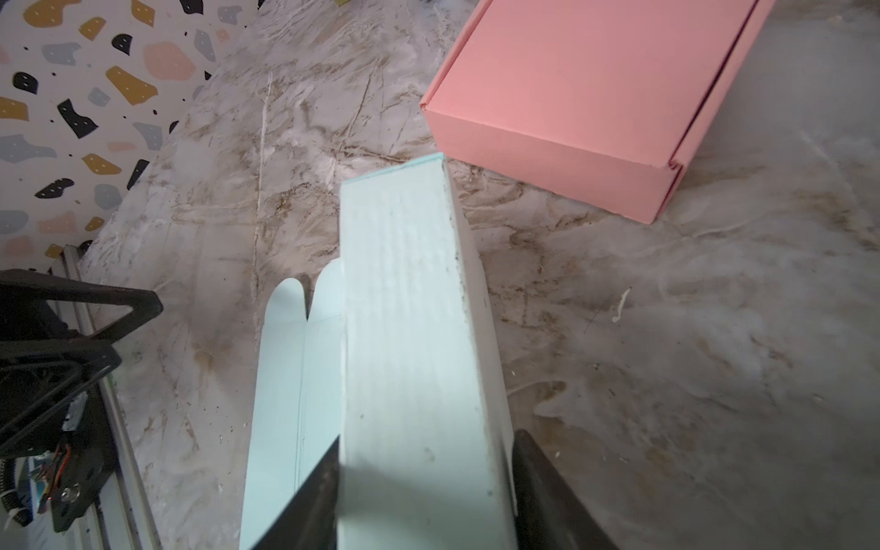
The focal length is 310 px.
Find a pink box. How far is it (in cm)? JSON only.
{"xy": [575, 94], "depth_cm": 16.2}
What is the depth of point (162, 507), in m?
0.240
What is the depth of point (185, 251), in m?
0.343
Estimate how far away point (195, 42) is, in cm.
49.8
